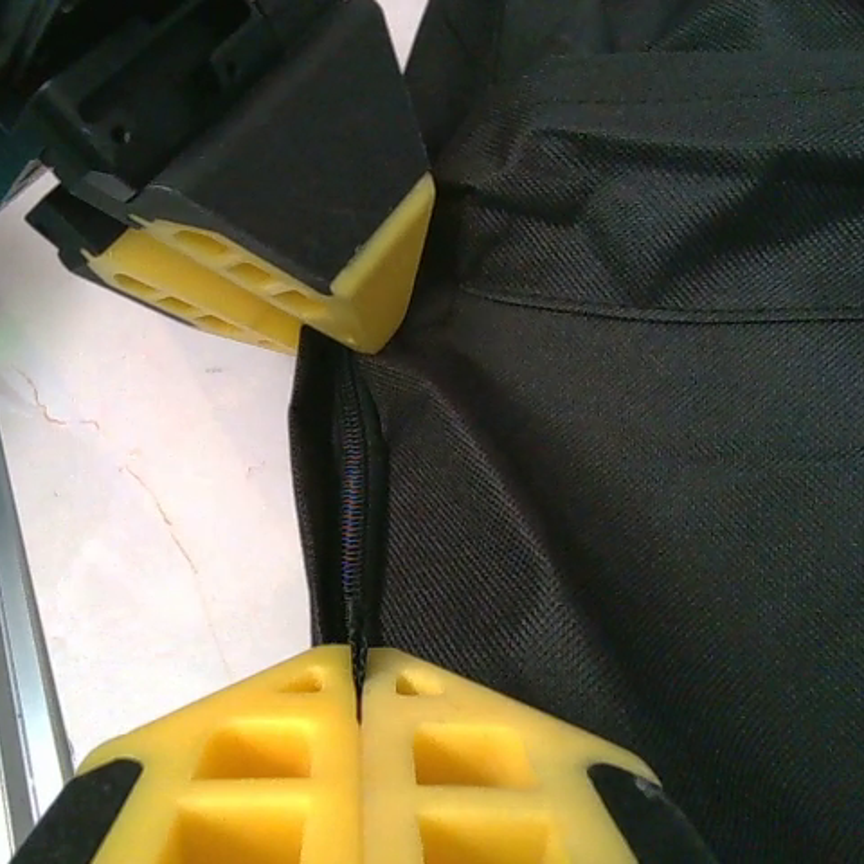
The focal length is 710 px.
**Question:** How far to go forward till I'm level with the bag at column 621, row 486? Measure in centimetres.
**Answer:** ~8.2 cm

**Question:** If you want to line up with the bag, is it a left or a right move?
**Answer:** Right

